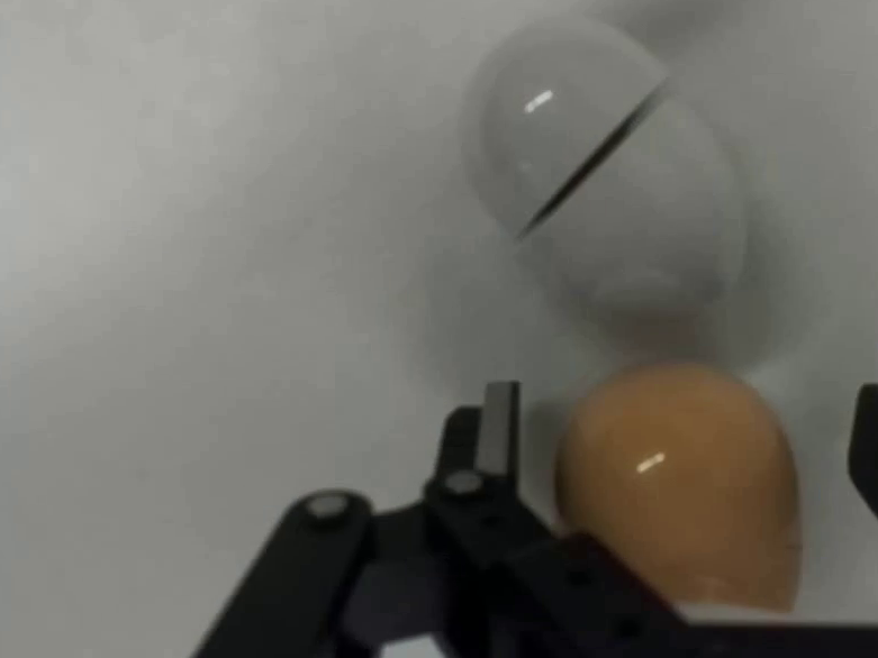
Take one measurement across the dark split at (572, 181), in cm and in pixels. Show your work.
True span ≈ 3.4 cm
Edge pixels: (518, 238), (662, 90)
Apparent span = √((662 - 518)² + (238 - 90)²) = 206 px
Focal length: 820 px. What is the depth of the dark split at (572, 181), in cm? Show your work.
Depth = focal length × true span / apparent span = 820 × 3.4 / 206 = 13.5 cm
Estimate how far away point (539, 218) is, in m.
0.138
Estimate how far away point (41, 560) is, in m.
0.185
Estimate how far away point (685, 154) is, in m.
0.134
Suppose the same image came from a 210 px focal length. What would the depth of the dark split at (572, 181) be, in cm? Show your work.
Depth = focal length × true span / apparent span = 210 × 3.4 / 206 = 3.5 cm
